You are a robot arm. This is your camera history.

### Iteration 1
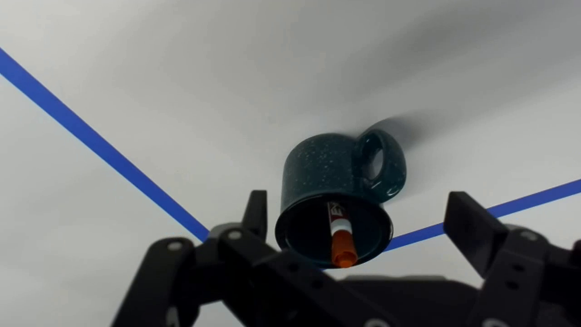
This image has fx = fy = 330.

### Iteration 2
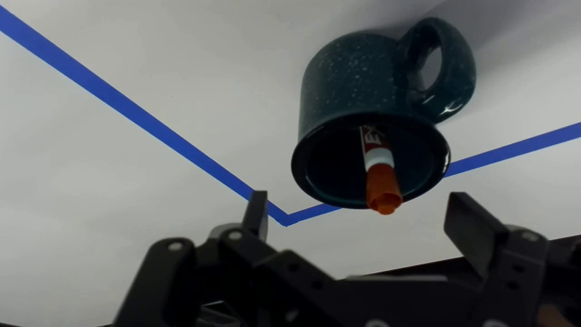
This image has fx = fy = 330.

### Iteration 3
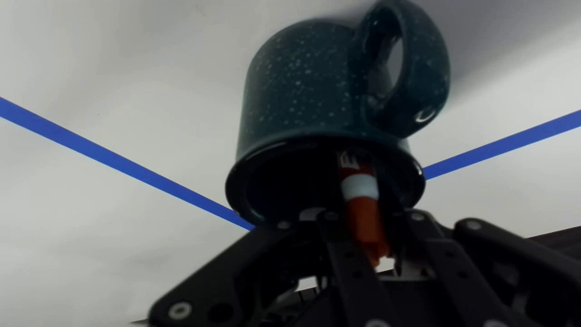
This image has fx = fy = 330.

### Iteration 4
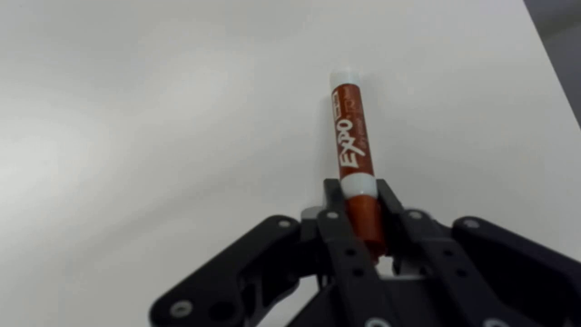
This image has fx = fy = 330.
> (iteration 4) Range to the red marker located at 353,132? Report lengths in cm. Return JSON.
{"answer_cm": 18.1}
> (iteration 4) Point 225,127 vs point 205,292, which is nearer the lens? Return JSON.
{"answer": "point 205,292"}
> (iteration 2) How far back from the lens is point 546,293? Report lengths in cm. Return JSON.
{"answer_cm": 11.6}
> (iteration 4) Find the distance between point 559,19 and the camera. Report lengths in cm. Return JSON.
{"answer_cm": 92.9}
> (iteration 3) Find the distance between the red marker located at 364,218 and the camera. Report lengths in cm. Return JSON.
{"answer_cm": 14.0}
